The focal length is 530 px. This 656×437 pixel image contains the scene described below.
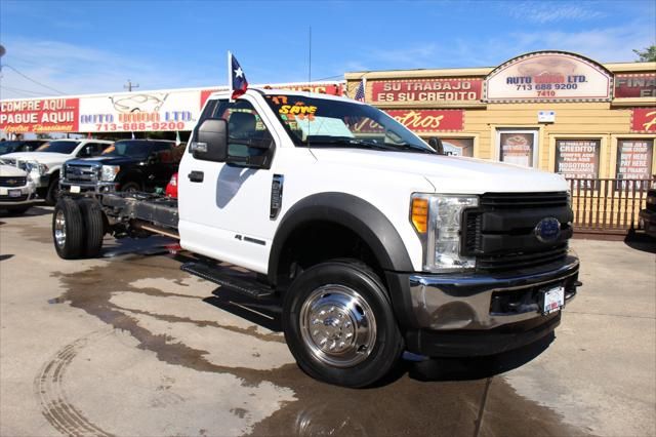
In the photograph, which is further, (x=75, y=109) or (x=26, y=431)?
(x=75, y=109)

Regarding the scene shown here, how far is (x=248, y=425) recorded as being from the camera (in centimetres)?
315

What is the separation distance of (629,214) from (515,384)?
10651mm

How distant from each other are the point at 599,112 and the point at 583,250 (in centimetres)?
506

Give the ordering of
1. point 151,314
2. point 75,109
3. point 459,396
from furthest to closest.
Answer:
point 75,109 → point 151,314 → point 459,396

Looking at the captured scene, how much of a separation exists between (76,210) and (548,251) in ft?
20.2

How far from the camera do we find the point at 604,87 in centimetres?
1297

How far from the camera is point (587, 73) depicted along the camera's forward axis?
42.8ft

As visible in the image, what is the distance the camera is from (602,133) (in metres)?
13.2

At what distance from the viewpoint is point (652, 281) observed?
7262 mm

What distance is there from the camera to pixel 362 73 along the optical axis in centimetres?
1493

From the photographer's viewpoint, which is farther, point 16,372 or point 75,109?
point 75,109

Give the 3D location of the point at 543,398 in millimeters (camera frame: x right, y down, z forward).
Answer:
(1459, 1216, 3615)

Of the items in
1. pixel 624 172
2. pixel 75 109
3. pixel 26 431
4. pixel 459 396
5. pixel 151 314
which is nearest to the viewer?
pixel 26 431

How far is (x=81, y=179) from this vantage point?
1072 centimetres

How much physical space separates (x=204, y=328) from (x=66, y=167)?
317 inches

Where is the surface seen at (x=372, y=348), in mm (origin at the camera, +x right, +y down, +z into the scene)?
(282, 820, 3383)

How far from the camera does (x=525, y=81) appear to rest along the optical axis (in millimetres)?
13469

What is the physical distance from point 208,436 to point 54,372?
4.91 feet

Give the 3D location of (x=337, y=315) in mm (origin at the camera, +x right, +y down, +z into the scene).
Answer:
(64, 633, 3496)

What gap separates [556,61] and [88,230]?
11.4 meters

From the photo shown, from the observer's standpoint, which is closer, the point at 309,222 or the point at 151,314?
the point at 309,222

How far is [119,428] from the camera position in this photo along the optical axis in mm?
3080
